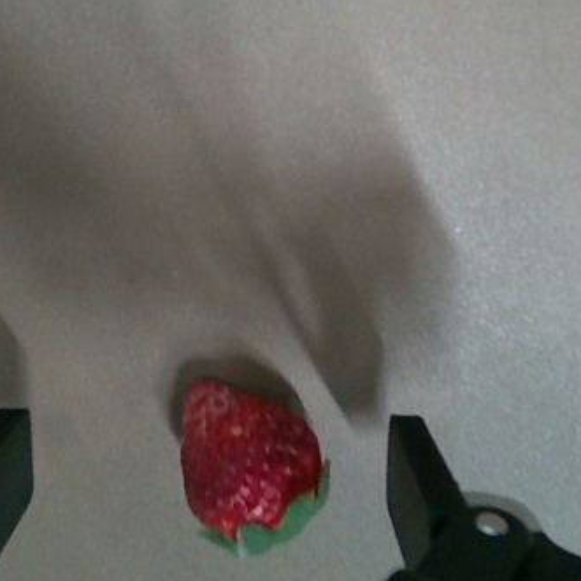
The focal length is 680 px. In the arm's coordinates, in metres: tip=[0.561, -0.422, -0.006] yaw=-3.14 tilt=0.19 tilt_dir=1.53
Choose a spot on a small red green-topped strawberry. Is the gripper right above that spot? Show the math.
Small red green-topped strawberry: at (253, 467)
Where the gripper would land: (210, 459)
Offset right in the image ≈ 0.011 m
Offset up in the image ≈ 0.012 m
Image right, in the arm's axes = (cos(yaw), sin(yaw)) = (cos(-3.14), sin(-3.14)) = (-1.000, -0.002)
Image up, in the arm's axes = (-sin(yaw), cos(yaw)) = (0.002, -1.000)
Move = offset right × image right + offset up × image up = 0.011 × (-1.000, -0.002) + 0.012 × (0.002, -1.000) = (-0.011, -0.012) m
New position = tip + move = (0.561, -0.422) + (-0.011, -0.012) = (0.550, -0.434) m
Length of the move = √((-0.011)² + (-0.012)²) = 0.016 m
Lined up (within 0.02 m)? 0.016 < 0.02, so yes
